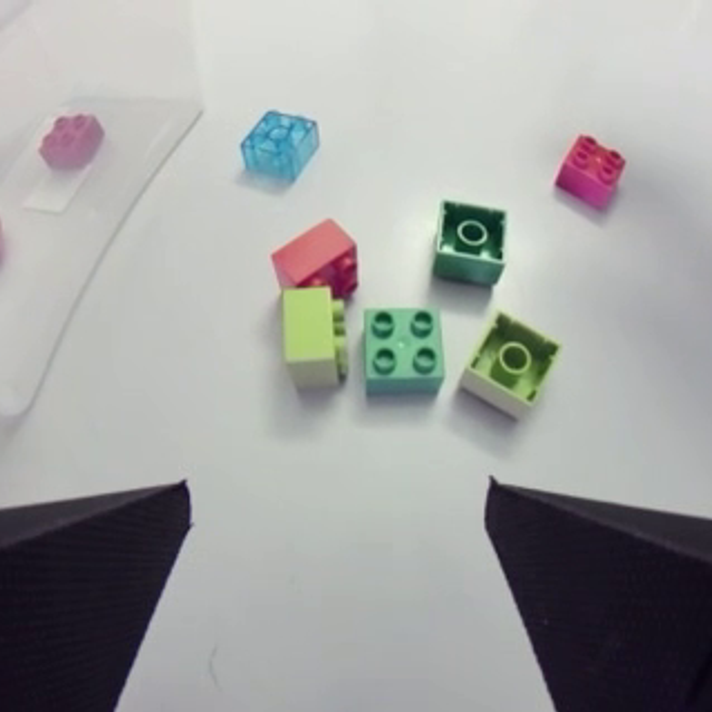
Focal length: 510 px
Q: Let me know the depth of the green brick at (405, 360). Roughly is fine.
A: 20cm
Q: the green brick at (405, 360) how wide
Roughly is fine.
A: 3cm
